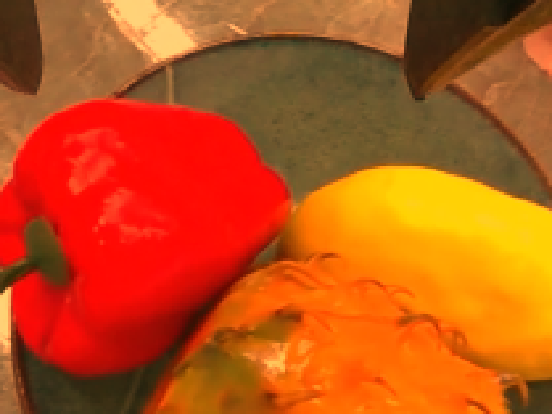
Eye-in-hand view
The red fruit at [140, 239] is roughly 9.2 centimeters across.
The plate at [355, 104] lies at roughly 28.4 centimeters from the camera.
